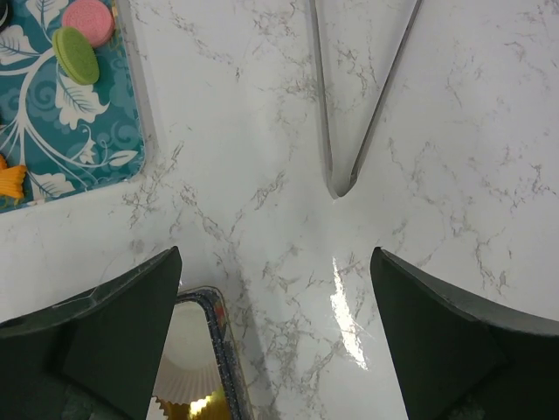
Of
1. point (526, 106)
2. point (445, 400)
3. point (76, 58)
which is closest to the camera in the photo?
point (445, 400)

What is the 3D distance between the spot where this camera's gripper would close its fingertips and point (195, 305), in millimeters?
139

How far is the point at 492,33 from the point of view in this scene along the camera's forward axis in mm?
298

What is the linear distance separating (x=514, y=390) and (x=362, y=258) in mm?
226

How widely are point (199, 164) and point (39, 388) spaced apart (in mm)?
245

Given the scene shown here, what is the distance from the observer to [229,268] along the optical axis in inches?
11.36

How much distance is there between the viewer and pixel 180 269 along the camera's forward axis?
15.4 cm

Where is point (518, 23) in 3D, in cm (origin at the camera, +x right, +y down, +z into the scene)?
(21.2, -16.5, 29.8)

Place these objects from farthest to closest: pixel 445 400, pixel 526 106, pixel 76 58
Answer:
pixel 526 106
pixel 76 58
pixel 445 400

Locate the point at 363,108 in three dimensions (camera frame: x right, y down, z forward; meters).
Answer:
(0.075, -0.089, 0.296)

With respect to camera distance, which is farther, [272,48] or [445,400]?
[272,48]

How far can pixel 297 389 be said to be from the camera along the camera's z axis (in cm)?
27.9

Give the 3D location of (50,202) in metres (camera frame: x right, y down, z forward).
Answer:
(-0.200, -0.007, 0.298)

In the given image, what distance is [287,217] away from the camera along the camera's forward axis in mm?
290

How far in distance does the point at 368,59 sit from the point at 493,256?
0.655 ft

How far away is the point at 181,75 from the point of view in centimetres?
30.3

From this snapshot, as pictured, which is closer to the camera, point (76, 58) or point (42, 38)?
point (76, 58)

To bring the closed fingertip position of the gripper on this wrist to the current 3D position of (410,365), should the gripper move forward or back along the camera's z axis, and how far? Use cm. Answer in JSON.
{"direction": "back", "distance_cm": 4.2}

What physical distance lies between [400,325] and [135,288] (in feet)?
0.29

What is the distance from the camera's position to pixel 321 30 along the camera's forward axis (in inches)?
11.92

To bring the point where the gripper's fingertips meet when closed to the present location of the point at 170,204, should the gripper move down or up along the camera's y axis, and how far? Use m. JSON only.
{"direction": "up", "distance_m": 0.026}

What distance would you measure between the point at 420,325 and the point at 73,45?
31.5 centimetres

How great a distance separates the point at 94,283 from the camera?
291mm

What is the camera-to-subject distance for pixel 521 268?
0.922ft

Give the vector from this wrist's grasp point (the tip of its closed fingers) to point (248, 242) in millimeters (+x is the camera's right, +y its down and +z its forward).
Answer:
(-23, 6, 141)

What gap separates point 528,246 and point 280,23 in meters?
0.29
